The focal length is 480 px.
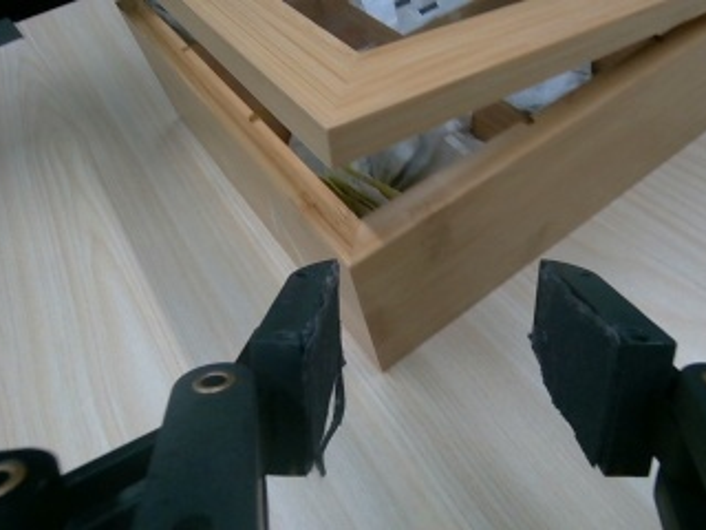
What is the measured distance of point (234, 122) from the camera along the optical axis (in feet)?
0.597

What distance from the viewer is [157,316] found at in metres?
0.230

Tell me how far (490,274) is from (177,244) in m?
0.160

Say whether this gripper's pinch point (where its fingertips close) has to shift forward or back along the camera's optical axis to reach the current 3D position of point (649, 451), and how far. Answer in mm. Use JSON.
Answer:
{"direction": "back", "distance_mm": 42}

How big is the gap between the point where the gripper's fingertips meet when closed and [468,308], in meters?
0.096

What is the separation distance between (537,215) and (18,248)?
0.880ft

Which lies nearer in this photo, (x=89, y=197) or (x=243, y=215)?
(x=243, y=215)

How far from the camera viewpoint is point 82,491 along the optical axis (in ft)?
0.207

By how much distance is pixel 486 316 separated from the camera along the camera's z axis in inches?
7.80

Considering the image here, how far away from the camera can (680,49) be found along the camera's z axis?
165 millimetres

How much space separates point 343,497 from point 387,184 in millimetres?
111

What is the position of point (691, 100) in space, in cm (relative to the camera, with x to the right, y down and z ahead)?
(15.0, -7.3, 19.9)

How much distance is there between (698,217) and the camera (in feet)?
0.681

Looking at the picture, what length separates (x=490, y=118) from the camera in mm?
172

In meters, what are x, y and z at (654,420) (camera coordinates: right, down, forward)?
(0.045, 0.023, 0.068)

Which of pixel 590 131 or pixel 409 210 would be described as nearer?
pixel 409 210

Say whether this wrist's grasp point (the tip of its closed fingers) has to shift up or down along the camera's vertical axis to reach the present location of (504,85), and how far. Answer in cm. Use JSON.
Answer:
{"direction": "up", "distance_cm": 5.2}

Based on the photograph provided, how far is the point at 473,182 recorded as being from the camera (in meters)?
0.144

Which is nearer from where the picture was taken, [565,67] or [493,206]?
[565,67]

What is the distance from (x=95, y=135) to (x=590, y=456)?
34.4 cm

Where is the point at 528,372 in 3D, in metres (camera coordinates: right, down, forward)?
(0.068, 0.042, 0.181)

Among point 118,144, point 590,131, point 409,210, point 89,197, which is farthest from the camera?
point 118,144

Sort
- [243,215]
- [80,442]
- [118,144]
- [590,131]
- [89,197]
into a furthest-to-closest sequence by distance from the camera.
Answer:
[118,144] > [89,197] > [243,215] > [80,442] > [590,131]

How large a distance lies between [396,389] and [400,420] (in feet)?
0.041

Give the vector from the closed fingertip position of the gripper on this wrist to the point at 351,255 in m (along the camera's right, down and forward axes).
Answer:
(-0.019, -0.009, 0.024)

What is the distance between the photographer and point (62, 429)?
0.673ft

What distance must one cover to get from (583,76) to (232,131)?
0.142m
